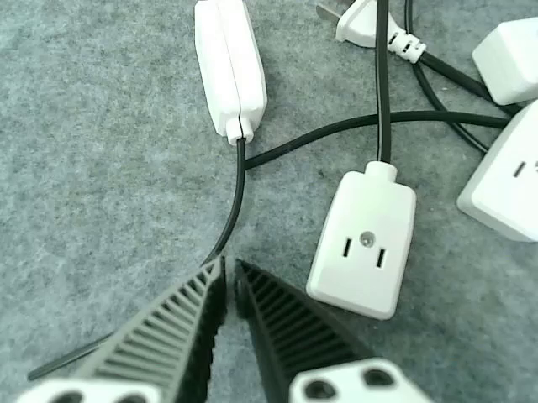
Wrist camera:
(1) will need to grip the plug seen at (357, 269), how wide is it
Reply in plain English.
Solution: The plug seen at (357, 269) is roughly 3.0 cm across.
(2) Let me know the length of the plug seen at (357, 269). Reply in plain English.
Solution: The longest visible dimension of the plug seen at (357, 269) is 5.6 cm.
